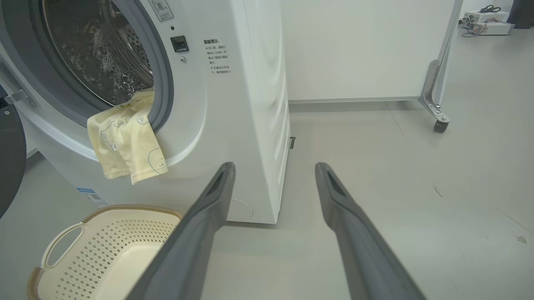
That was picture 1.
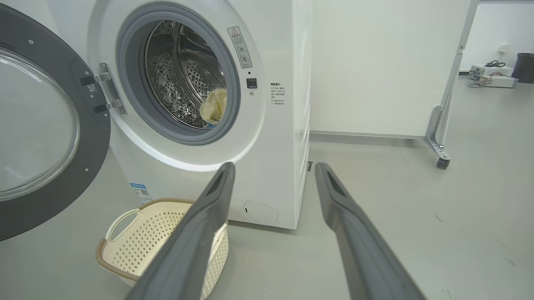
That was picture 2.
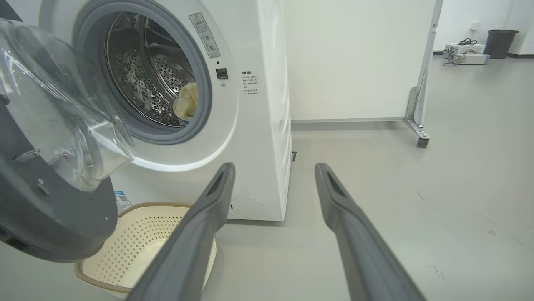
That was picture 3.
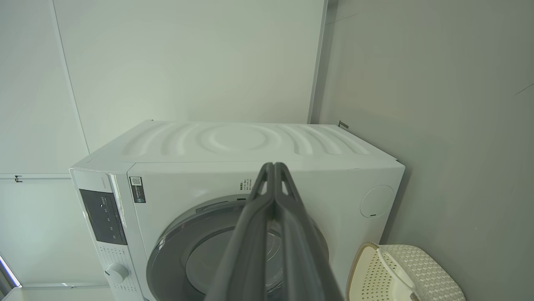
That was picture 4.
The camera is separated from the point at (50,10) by 73.2 cm.
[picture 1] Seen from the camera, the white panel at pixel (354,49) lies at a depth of 79.2 cm.
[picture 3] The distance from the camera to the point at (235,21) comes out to 34.0 cm.
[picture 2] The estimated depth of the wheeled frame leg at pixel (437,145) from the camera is 93.1 cm.
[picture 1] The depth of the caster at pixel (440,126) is 75.6 cm.
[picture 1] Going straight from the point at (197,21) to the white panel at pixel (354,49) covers 74.3 cm.
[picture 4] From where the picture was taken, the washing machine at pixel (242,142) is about 62.0 cm away.
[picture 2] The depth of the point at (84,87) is 46.0 cm.
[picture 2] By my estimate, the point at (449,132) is 115.1 cm from the camera.
